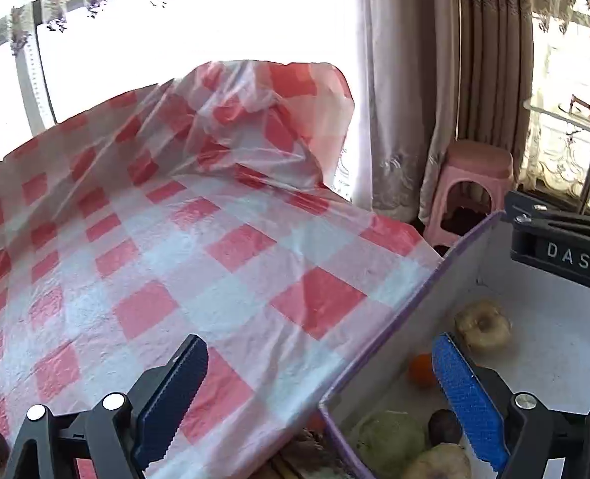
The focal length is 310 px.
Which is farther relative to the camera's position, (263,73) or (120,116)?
(120,116)

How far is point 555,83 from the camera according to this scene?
3.298 ft

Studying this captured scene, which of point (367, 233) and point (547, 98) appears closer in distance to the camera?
point (367, 233)

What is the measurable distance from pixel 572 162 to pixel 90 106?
202.4cm

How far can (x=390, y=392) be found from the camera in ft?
0.872

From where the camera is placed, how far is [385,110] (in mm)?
963

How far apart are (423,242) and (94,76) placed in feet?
2.364

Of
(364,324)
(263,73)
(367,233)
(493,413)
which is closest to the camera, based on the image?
(493,413)

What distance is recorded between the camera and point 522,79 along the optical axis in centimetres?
96.5

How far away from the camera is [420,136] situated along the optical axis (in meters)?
1.002

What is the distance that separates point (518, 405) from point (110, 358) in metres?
0.270

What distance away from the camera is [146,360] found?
8.22 inches

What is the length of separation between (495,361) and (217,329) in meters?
0.290

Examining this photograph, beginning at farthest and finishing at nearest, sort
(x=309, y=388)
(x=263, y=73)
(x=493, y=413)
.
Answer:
(x=263, y=73)
(x=309, y=388)
(x=493, y=413)

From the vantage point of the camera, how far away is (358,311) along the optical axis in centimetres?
22.4

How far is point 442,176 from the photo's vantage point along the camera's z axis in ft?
3.469

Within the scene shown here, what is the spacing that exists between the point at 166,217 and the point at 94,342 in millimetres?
197

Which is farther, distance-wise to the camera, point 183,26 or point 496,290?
point 183,26

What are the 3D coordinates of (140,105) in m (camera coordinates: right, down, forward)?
(-0.315, -0.271, 0.525)

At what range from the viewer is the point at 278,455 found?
0.171 meters

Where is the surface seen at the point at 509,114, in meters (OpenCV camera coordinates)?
(0.964, -0.597, 1.083)

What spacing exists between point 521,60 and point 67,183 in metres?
1.629

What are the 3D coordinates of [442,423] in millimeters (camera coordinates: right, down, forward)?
(124, 158, 209)
